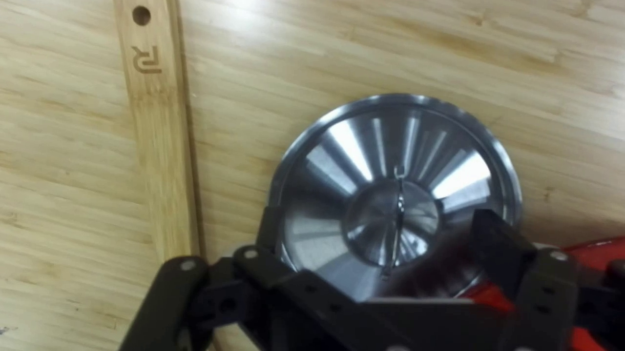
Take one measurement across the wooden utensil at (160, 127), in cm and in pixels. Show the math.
True size: about 2.4 cm
Endpoints: (135, 131), (189, 123)
Size in pixels = sqrt((189 - 135)^2 + (131 - 123)^2) = 55 px
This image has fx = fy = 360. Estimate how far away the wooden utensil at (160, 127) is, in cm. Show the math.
Distance from the camera = focal length * true size / size in pixels = 360 * 2.4 / 55 = 15.7 cm
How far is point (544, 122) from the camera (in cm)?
16.0
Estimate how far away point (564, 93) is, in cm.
15.7
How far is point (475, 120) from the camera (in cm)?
15.7
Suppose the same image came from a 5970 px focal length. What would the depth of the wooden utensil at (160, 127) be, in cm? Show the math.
Distance from the camera = focal length * true size / size in pixels = 5970 * 2.4 / 55 = 260.5 cm
